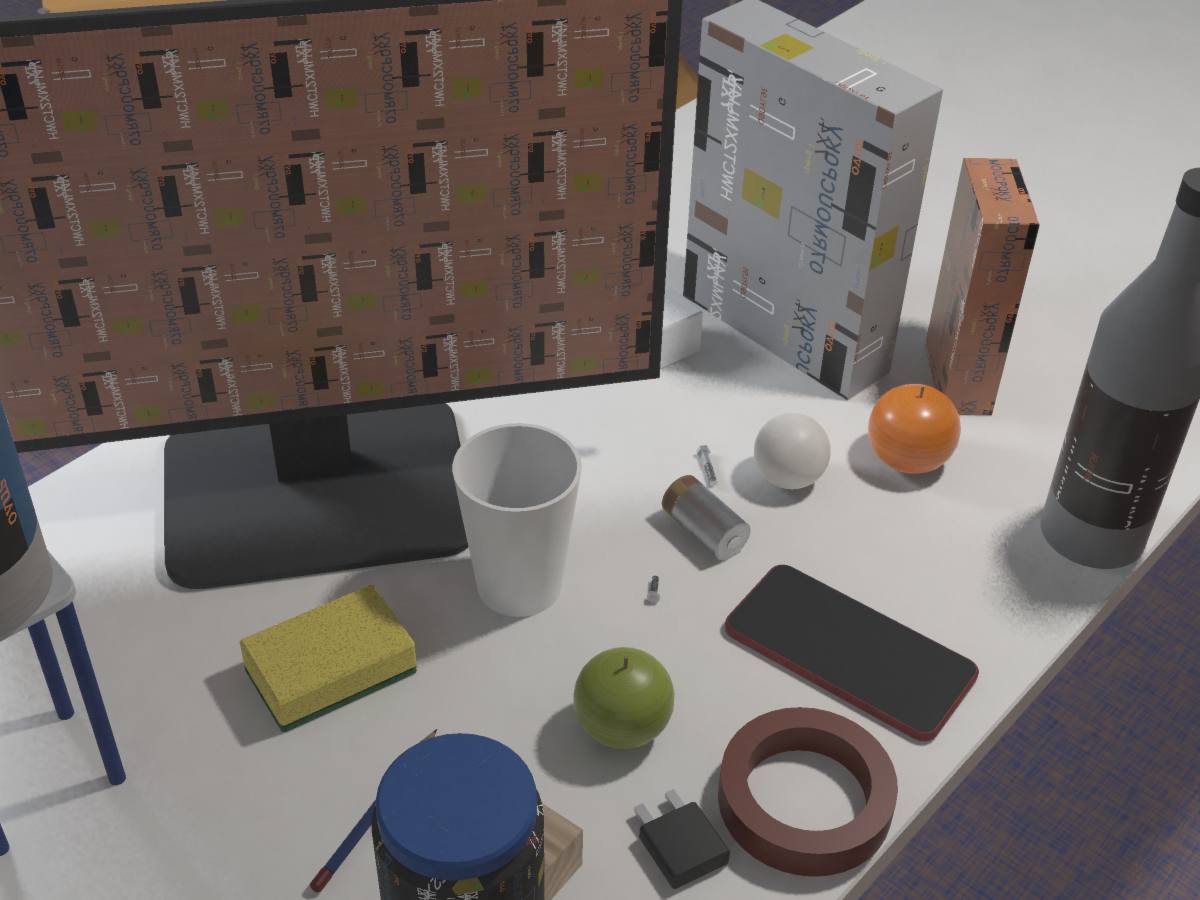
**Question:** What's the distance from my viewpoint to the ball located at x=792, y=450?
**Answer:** approx. 1.142 m

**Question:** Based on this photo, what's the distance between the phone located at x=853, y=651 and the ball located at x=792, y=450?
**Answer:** approx. 0.163 m

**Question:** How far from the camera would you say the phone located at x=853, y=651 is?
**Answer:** approx. 1.054 m

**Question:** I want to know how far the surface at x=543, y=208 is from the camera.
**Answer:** approx. 1.035 m

